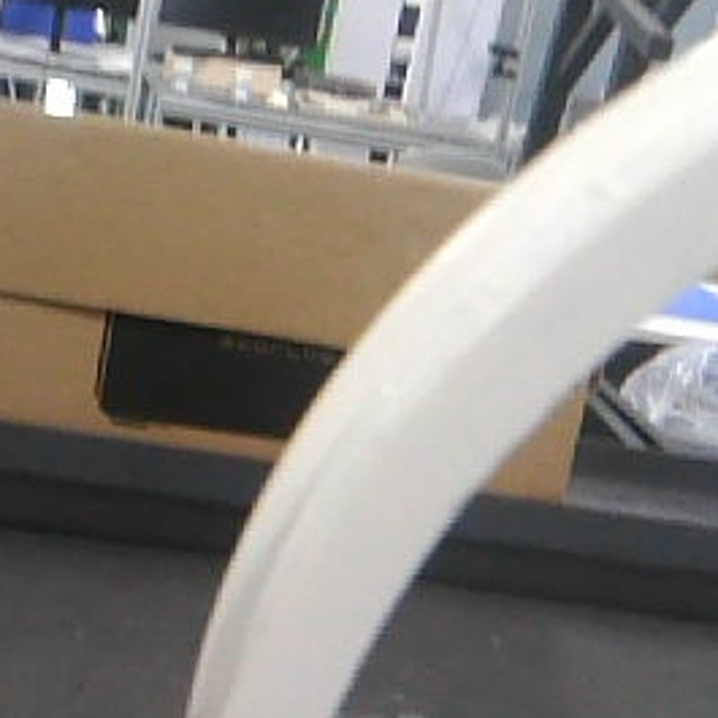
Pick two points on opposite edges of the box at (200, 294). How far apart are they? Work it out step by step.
Actual size ≈ 21.0 cm
Opposite edges: (178, 443), (225, 140)
Size in the image = √((225 − 178)² + (443 − 140)²) = 307 px
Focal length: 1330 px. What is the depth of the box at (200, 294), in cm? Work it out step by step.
Distance from the camera = focal length × actual size / size in the image = 1330 × 21.0 / 307 = 91.0 cm
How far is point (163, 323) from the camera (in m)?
0.92
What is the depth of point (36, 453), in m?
0.91
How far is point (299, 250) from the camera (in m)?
0.91
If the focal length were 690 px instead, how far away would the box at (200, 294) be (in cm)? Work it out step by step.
Distance from the camera = focal length × actual size / size in the image = 690 × 21.0 / 307 = 47.2 cm
